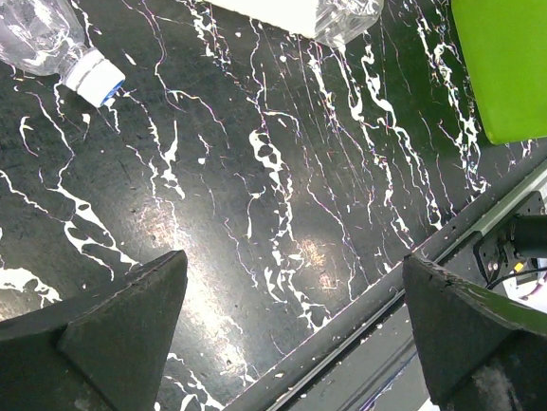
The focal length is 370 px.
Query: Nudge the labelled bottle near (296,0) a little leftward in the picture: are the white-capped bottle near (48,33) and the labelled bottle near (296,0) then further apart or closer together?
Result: closer together
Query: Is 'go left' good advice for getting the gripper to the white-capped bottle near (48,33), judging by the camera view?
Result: yes
